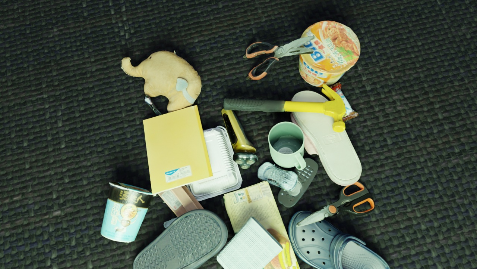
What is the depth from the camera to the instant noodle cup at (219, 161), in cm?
84.8
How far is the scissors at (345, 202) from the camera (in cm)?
79.4
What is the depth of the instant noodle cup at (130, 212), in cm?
79.7
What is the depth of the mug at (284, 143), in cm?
81.8
